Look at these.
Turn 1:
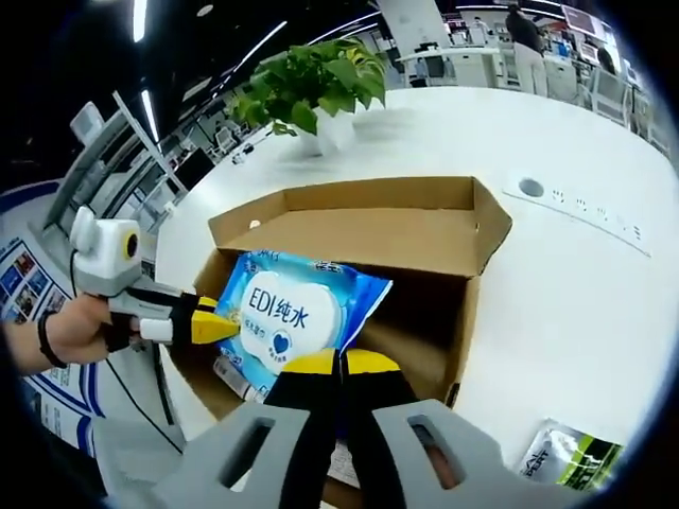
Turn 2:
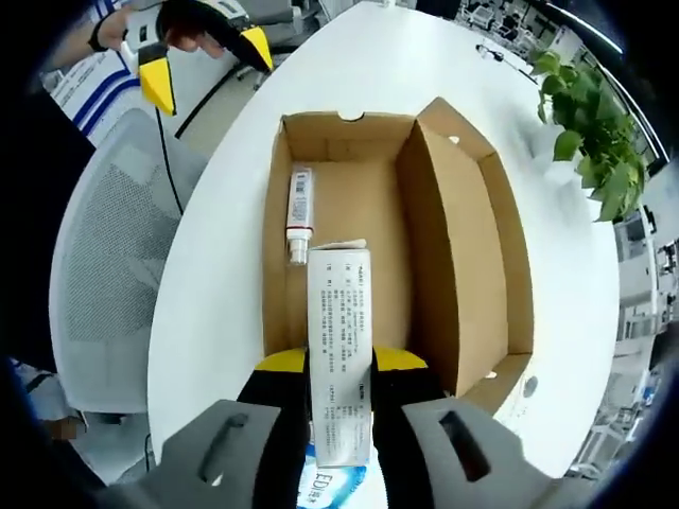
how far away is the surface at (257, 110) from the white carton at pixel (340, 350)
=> Roughly 0.404m.
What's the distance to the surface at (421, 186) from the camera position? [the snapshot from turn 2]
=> Roughly 0.224m.
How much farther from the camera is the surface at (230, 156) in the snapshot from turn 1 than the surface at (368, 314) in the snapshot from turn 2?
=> 1.164m.
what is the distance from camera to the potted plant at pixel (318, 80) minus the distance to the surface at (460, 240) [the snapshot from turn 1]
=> Roughly 0.197m.
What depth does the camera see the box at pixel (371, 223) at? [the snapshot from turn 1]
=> Roughly 0.236m.
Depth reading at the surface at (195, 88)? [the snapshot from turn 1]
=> Roughly 3.658m.
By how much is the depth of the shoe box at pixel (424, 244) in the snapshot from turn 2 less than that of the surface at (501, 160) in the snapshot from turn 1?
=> 0.051m.
